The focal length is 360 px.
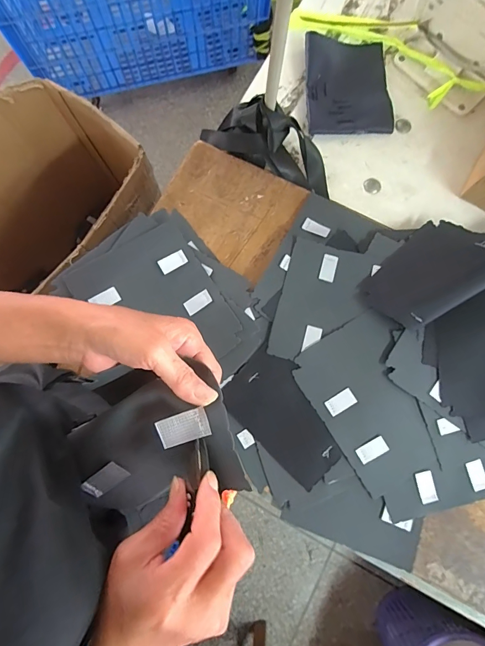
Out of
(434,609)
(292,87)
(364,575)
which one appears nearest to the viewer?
(292,87)

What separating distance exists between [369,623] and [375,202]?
1294mm

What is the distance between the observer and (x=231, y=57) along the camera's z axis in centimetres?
130.0

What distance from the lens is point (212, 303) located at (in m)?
0.467

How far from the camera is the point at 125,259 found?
0.472 meters

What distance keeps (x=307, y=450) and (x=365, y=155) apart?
0.440 meters

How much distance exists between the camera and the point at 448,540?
447 mm

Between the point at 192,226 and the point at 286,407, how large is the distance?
282 mm

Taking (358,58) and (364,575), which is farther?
(364,575)

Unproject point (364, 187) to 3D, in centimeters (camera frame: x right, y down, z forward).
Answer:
(18.3, -20.5, 53.1)

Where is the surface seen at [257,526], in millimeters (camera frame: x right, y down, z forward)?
(52, 681, 1212)

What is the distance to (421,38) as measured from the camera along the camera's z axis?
54.3cm

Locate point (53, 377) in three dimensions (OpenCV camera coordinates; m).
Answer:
(-0.221, 0.063, 0.415)

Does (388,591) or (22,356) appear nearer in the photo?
(22,356)

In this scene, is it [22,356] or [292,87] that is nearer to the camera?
[22,356]

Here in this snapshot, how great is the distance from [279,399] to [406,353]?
0.170m

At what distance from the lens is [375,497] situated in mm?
450

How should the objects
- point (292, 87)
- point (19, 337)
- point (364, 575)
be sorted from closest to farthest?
point (19, 337) → point (292, 87) → point (364, 575)

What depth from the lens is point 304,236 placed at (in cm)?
48.7

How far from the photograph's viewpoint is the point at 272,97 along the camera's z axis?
0.455 metres

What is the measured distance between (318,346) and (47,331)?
0.318 meters

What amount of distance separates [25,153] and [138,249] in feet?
2.200

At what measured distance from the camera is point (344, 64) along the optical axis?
0.559 metres
